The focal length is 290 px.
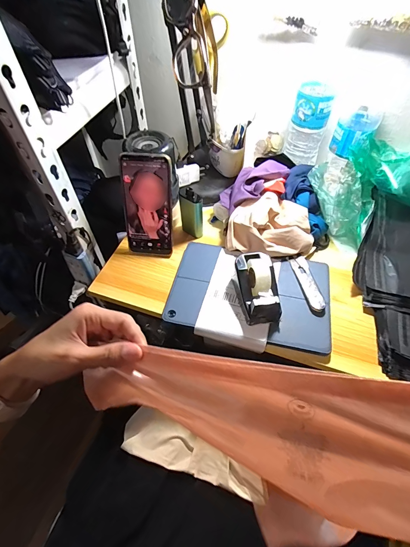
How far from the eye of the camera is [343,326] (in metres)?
0.432

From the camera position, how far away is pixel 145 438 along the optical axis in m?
0.463

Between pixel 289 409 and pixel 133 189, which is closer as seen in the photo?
pixel 289 409

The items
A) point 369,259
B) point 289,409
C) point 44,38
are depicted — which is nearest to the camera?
point 289,409

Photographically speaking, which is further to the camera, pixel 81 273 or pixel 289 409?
pixel 81 273

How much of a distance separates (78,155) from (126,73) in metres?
0.275

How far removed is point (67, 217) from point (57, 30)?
0.826 feet

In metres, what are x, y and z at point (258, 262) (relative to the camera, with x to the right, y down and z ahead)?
(0.078, -0.016, 0.423)

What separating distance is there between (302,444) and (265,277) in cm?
22.9

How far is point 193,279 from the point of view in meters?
0.465

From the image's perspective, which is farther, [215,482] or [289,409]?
[215,482]

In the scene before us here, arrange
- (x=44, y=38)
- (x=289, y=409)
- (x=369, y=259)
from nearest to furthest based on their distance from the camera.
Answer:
(x=289, y=409)
(x=44, y=38)
(x=369, y=259)

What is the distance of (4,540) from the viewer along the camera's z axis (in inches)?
31.81

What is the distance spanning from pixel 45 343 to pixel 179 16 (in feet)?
1.448

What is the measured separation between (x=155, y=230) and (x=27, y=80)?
0.244m

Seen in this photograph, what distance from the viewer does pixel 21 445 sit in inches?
36.84

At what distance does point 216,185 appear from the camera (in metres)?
0.586

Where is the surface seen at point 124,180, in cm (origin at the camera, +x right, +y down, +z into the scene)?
(-12.1, -14.0, 44.1)

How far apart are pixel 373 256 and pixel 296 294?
15.5 cm

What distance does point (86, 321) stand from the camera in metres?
0.260

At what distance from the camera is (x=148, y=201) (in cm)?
46.1

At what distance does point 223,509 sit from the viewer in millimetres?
408

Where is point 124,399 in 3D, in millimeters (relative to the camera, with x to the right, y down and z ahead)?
(-78, 123, 286)
